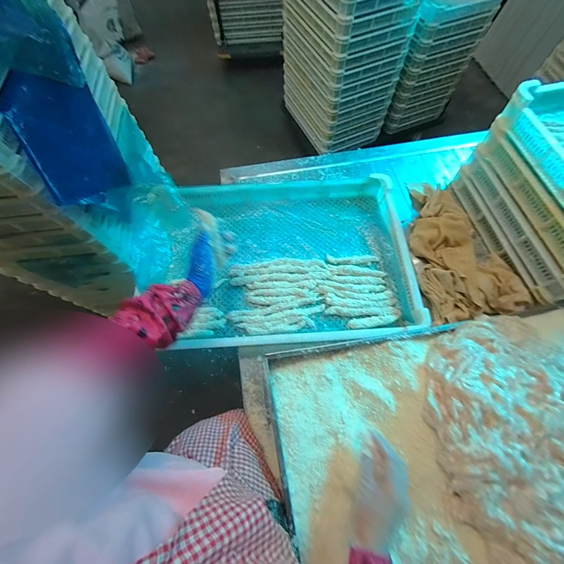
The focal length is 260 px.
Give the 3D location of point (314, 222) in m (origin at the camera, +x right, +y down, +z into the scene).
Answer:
(0.082, -0.150, 0.648)

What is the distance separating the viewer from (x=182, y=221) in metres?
0.642

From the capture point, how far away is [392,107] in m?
1.521

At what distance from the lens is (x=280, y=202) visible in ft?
2.202

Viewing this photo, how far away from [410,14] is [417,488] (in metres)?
1.653

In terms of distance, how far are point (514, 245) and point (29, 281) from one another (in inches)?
55.13

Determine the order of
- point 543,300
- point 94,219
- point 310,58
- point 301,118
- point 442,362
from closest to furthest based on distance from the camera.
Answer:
point 442,362 < point 543,300 < point 94,219 < point 310,58 < point 301,118

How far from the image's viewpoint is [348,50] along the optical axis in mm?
1103

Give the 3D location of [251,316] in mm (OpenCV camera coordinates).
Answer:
(-65, 72, 548)

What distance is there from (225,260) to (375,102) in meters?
1.405

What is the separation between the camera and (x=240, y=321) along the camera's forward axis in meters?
0.549

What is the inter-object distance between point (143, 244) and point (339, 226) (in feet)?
1.510

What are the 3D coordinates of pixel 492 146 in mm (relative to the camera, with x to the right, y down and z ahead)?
(460, -296, 567)

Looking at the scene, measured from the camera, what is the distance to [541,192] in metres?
0.490

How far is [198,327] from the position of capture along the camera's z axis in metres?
0.537

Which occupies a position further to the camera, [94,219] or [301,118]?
[301,118]

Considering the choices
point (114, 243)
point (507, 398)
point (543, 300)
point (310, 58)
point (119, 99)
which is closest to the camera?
point (507, 398)

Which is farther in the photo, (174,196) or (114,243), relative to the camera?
(114,243)

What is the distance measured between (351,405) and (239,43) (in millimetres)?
2738

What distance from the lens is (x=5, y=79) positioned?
0.492 m

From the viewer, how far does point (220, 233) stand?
0.482 meters

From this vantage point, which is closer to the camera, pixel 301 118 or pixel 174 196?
pixel 174 196

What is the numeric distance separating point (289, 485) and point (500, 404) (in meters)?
0.333
